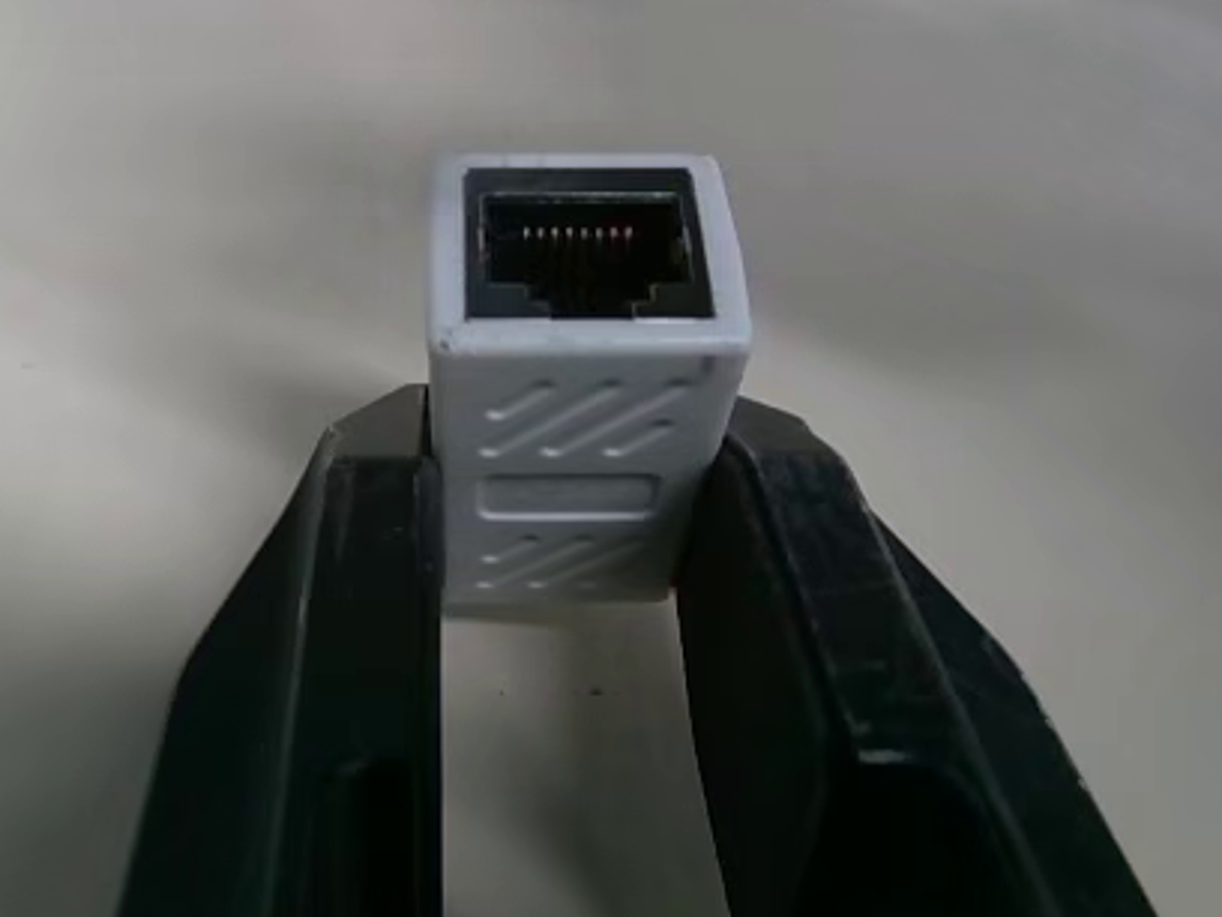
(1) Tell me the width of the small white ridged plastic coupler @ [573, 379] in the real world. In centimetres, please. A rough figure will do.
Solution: 2 centimetres.
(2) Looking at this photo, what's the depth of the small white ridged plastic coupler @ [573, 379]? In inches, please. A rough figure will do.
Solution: 3 inches.
